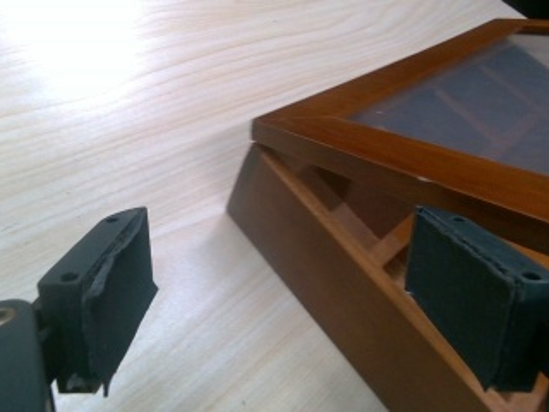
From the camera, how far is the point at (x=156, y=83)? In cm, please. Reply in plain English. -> The depth of the point at (x=156, y=83) is 23.2 centimeters.
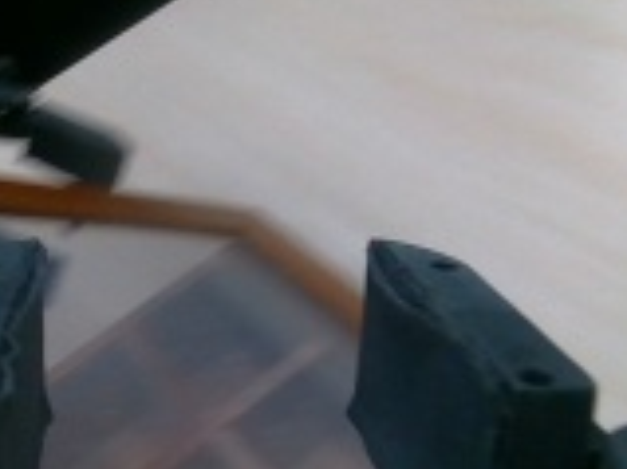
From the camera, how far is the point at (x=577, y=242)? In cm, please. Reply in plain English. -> The depth of the point at (x=577, y=242) is 39.1 centimeters.
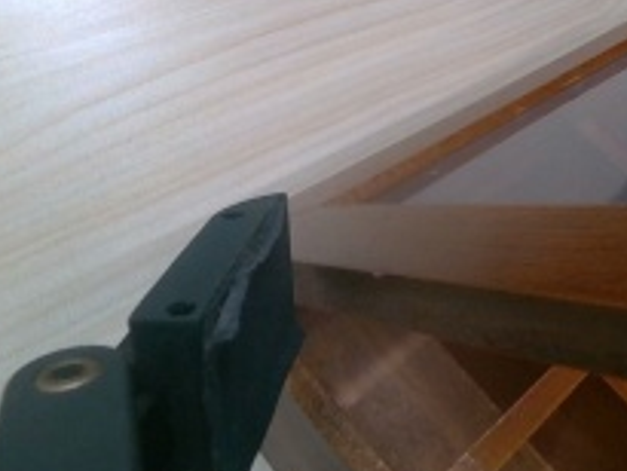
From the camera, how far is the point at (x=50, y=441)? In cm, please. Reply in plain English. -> The depth of the point at (x=50, y=441) is 6.6 centimeters.
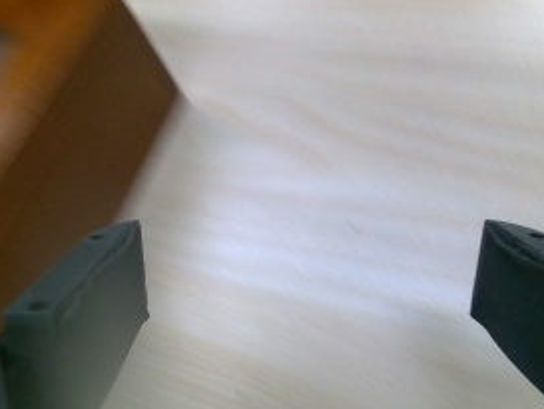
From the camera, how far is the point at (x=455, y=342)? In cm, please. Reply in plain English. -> The depth of the point at (x=455, y=342) is 13.4 centimeters.
